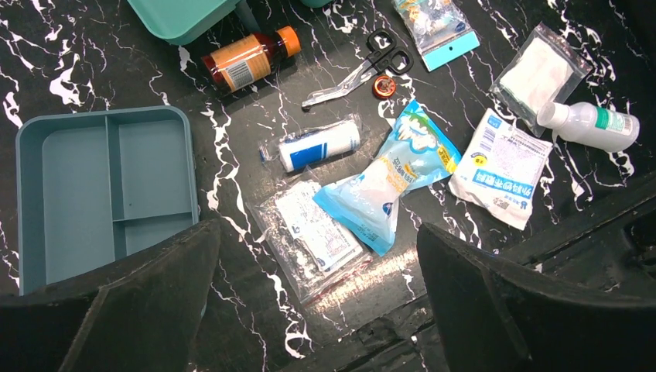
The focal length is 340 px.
### So in this frame, is the gripper off to the right or the left of the white pouch near column 500, row 168?
Left

### which direction does the blue pouch near column 418, row 158 need to go to line up with the gripper, right or left as seen in the picture?
Left

